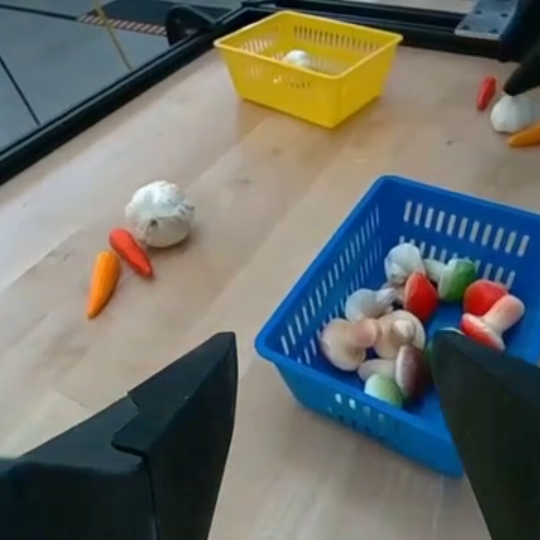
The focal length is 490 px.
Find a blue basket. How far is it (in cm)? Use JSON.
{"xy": [515, 240], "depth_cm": 27.8}
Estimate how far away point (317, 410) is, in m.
0.252
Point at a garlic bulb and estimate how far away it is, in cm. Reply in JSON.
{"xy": [158, 212], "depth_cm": 33.1}
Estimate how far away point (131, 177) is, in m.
0.424
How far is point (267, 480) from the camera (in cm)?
23.3
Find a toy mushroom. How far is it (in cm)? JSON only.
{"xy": [348, 338], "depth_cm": 26.0}
